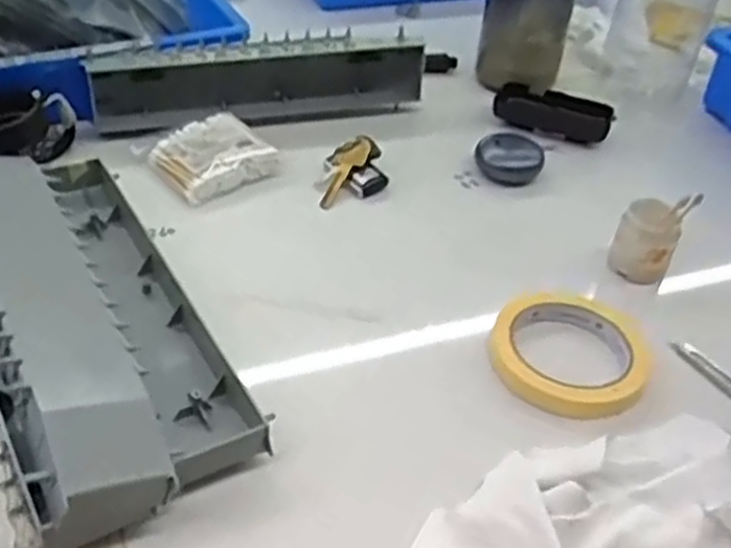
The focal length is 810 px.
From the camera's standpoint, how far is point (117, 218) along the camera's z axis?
24.65 inches

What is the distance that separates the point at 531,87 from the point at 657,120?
0.448 feet

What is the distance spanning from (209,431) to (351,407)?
91 millimetres

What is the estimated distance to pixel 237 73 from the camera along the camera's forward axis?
2.434 ft

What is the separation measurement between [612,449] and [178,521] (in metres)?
0.257

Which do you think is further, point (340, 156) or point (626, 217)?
point (340, 156)

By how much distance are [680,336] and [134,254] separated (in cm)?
44.1

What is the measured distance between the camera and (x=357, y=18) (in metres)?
1.009

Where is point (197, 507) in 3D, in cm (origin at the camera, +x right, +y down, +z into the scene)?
(-9.2, 12.8, 43.8)

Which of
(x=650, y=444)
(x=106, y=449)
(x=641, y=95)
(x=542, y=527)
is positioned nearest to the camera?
(x=106, y=449)

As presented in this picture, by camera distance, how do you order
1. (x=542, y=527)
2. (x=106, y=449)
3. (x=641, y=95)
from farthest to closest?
(x=641, y=95), (x=542, y=527), (x=106, y=449)

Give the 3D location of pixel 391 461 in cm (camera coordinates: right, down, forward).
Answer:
(1.6, 11.4, 49.3)

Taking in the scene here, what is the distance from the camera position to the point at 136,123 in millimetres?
737

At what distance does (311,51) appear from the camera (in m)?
0.756

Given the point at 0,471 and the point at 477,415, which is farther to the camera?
the point at 477,415

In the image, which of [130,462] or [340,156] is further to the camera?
[340,156]

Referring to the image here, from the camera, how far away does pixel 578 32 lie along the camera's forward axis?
0.973 m

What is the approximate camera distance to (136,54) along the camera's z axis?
0.712 m

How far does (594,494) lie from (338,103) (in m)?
0.481

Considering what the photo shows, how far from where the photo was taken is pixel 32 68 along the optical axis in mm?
698

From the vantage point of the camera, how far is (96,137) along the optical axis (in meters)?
0.724

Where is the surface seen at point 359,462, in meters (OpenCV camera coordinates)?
(-0.004, 0.114, 0.487)

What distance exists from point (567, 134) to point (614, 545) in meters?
0.455
